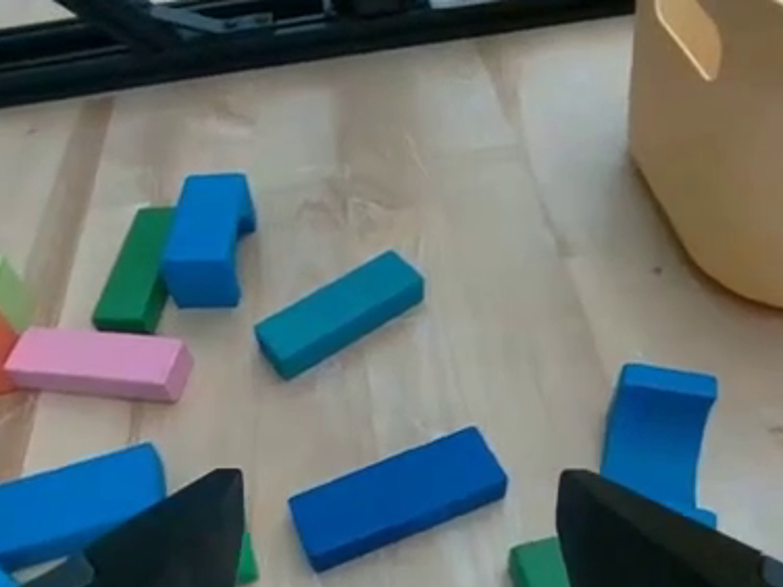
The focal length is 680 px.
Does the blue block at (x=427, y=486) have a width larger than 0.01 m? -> yep
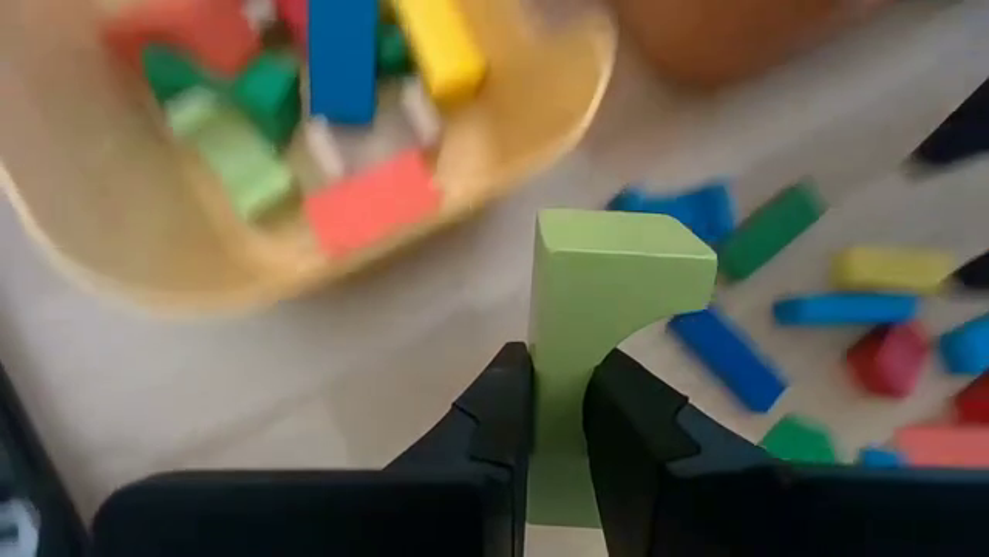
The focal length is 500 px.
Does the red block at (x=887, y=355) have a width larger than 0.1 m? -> nope
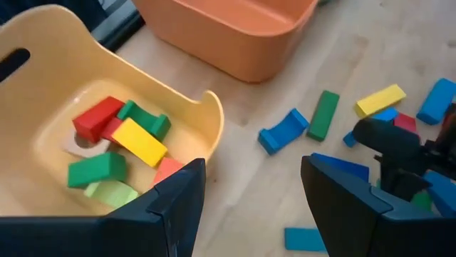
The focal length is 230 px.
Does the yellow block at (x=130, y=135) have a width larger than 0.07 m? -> nope
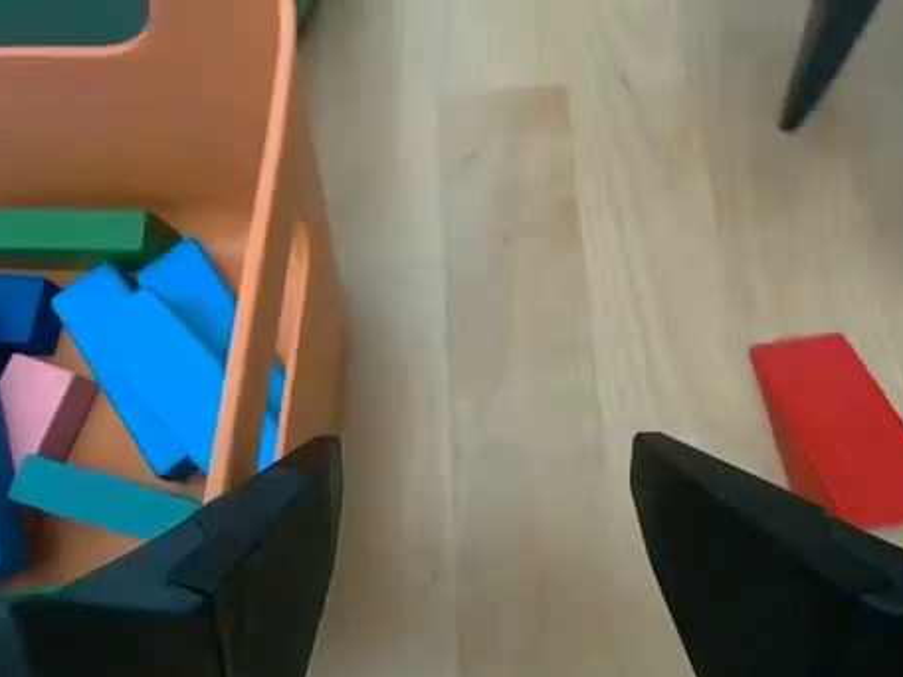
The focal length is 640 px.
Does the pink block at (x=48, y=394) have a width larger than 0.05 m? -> nope
